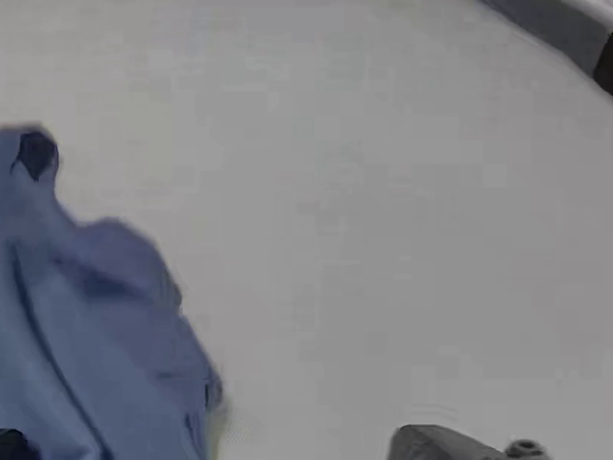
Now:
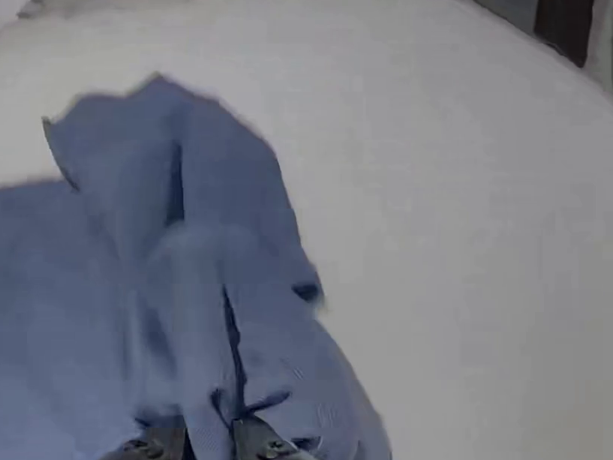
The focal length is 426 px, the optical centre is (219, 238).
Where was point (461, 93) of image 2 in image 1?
[574, 171]
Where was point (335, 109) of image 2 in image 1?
[420, 153]
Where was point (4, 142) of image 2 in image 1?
out of view
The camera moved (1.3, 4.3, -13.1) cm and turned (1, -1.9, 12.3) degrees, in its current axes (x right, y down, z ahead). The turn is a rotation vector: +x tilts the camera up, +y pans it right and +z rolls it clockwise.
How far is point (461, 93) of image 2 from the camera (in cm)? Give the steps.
Same point in image 1: (574, 171)
Lens distortion: too large to triangulate
Depth ~ 36.4 cm
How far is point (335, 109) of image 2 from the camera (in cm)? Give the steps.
Same point in image 1: (420, 153)
Lens distortion: too large to triangulate
Depth ~ 37.2 cm
